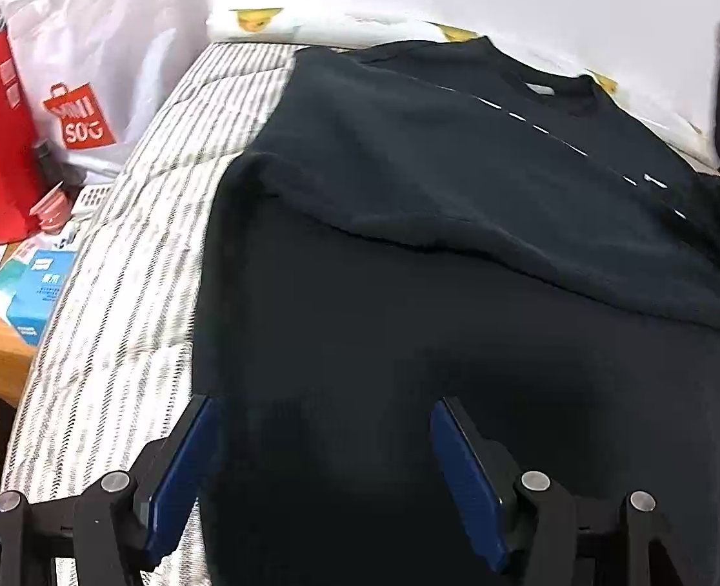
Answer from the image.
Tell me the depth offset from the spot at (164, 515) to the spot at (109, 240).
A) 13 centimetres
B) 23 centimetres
A

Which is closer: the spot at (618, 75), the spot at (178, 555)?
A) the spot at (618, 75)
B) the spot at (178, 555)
B

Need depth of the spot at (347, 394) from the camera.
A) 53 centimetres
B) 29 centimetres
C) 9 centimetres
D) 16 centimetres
D

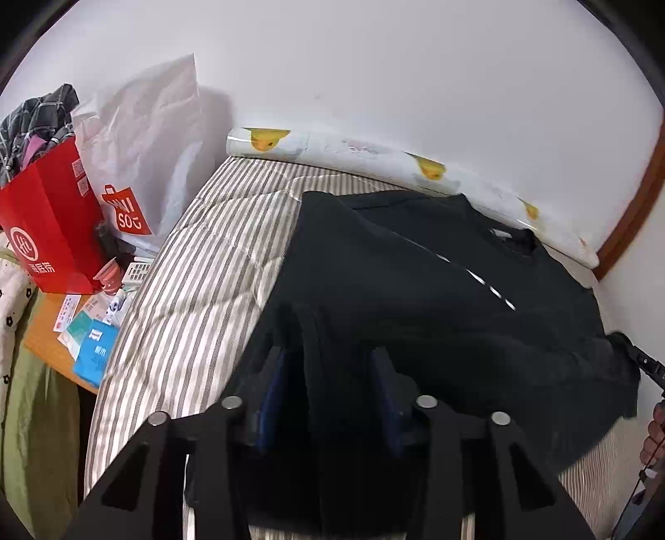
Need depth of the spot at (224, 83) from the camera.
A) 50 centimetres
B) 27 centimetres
B

